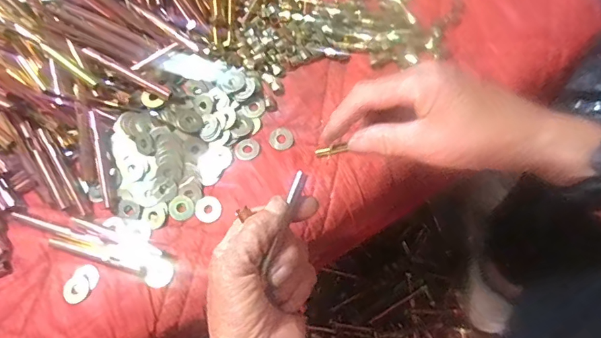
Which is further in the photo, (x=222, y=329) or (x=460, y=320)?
(x=460, y=320)

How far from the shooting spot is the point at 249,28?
0.451m

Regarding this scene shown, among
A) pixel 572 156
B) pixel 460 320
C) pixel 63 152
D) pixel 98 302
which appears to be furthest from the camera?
pixel 460 320

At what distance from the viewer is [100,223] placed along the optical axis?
394mm

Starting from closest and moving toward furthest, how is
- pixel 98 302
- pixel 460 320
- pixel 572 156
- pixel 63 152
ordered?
pixel 572 156 < pixel 98 302 < pixel 63 152 < pixel 460 320

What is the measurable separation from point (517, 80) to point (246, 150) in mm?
253

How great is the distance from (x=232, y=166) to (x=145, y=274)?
116 mm

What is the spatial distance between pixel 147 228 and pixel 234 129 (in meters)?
0.115

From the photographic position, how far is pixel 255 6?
0.463 metres

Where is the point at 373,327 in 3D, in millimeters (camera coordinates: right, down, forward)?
(108, 235, 677)

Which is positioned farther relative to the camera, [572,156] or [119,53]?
[119,53]

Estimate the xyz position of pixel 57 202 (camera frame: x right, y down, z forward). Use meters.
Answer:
(-0.216, 0.030, 0.406)

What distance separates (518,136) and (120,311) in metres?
0.320

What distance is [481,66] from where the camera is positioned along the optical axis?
1.382 ft

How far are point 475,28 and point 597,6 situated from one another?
0.112 meters

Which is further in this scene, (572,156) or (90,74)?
(90,74)

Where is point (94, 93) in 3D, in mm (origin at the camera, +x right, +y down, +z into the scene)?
(-188, -69, 415)

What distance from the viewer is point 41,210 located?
1.336 feet

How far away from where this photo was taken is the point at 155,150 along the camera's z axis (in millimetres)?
404

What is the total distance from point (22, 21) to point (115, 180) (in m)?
0.164

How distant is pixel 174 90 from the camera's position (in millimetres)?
435

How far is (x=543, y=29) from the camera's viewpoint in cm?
42.7

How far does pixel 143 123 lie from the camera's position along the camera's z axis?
415mm
